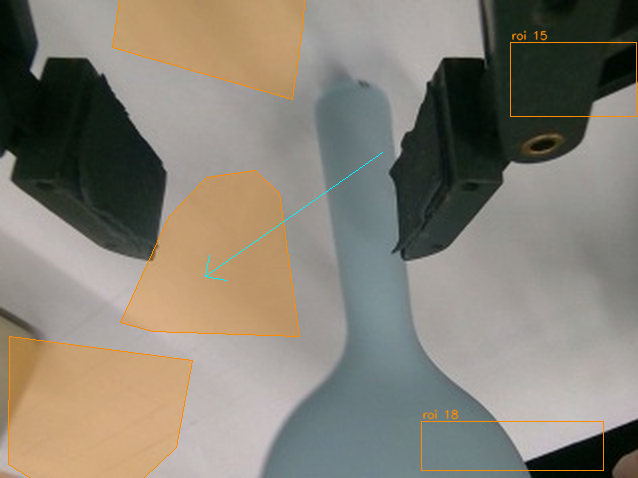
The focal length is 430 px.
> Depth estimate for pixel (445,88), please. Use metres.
0.069 m
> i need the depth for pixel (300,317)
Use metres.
0.273 m
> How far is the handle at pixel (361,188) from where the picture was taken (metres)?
0.151 m
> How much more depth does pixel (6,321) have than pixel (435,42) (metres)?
0.055 m
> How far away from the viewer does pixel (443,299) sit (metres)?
0.277 m
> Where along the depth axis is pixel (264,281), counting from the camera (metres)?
0.252 m
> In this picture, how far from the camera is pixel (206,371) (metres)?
0.294 m
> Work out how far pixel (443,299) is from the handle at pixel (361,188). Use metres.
0.152 m
